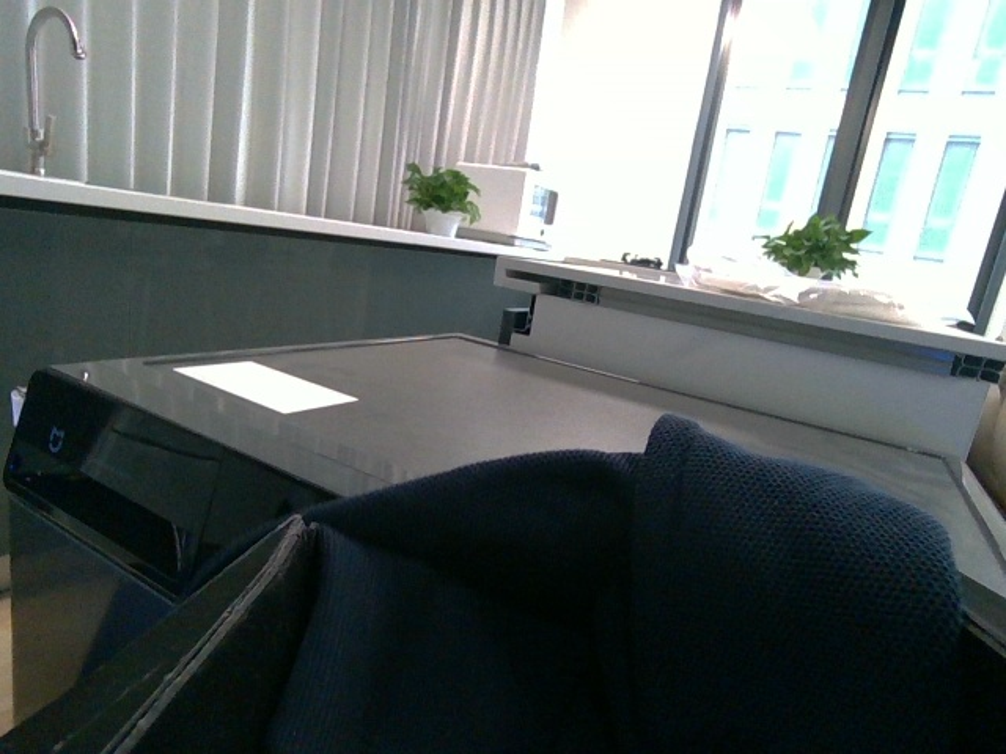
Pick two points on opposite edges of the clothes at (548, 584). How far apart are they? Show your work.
Actual size ~ 8.1 cm
Endpoints: (316, 584), (959, 584)
Size in the image = 959 - 316 = 643 px
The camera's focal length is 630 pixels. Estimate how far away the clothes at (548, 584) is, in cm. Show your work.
Distance = focal length * actual size / size in the image = 630 * 8.1 / 643 = 7.9 cm
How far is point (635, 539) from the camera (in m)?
0.085
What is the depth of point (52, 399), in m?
0.406
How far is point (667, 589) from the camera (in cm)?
8.1
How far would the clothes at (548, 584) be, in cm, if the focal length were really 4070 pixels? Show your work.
Distance = focal length * actual size / size in the image = 4070 * 8.1 / 643 = 51.3 cm
